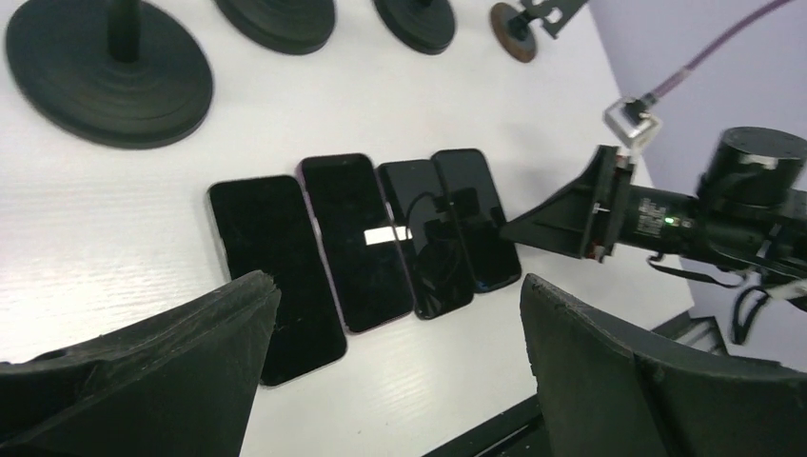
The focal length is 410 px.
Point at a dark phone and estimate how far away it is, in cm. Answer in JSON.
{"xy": [374, 290], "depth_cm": 33.7}
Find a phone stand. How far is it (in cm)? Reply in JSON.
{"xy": [286, 24], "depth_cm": 35.1}
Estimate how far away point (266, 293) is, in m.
0.139
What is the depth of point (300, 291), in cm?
30.1
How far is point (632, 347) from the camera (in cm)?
8.0
